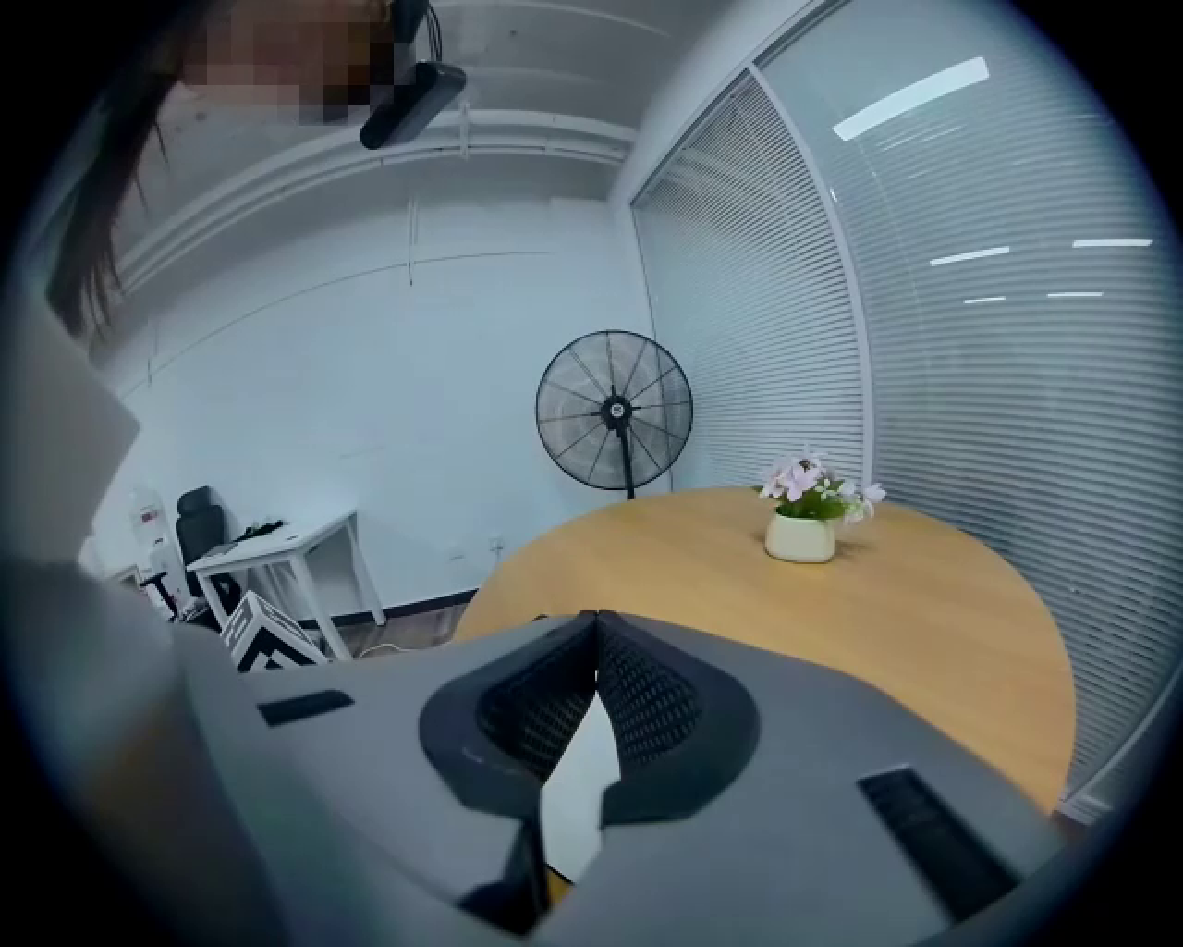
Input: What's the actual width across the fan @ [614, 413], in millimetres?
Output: 763
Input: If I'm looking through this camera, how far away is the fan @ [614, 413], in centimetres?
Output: 136.6
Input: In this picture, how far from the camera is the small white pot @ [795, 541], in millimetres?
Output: 408
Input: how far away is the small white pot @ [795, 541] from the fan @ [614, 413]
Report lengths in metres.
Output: 1.073
